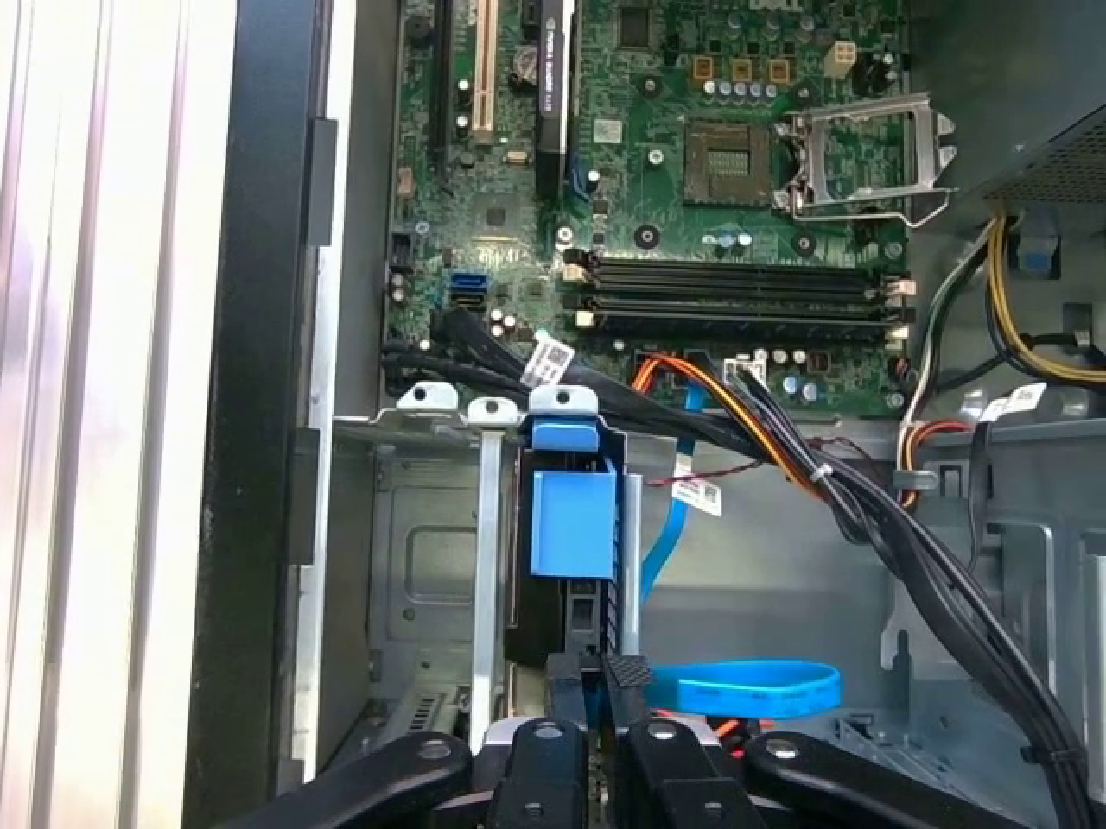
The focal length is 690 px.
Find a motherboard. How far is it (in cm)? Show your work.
Location: (600, 156)
Edge pixels: (394, 208), (890, 208)
Span in the image = 890 − 394 = 496 px
Actual span ≈ 23.2 cm
Depth = focal length × actual span / span in the image = 690 × 23.2 / 496 = 32.3 cm
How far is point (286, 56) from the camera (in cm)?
16.1
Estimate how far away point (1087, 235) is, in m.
0.34
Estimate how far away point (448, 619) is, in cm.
31.9
